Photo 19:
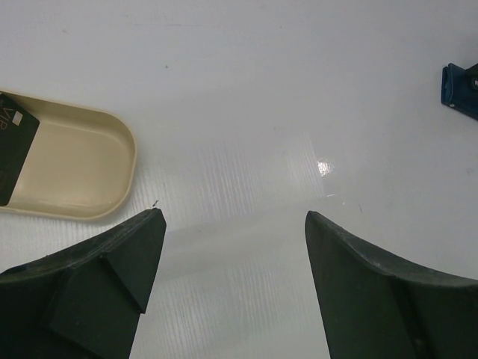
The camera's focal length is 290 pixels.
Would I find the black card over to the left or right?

Left.

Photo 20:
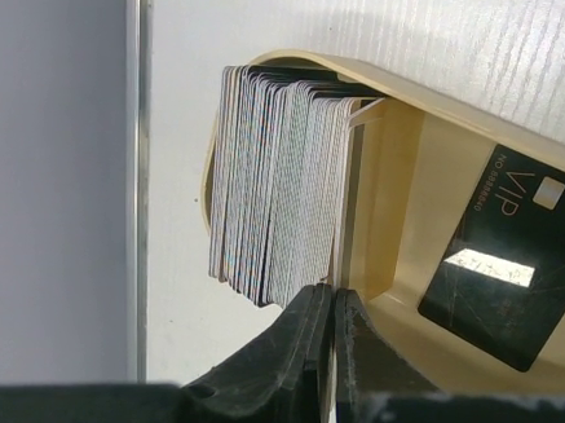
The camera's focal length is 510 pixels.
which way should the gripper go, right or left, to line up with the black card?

Right.

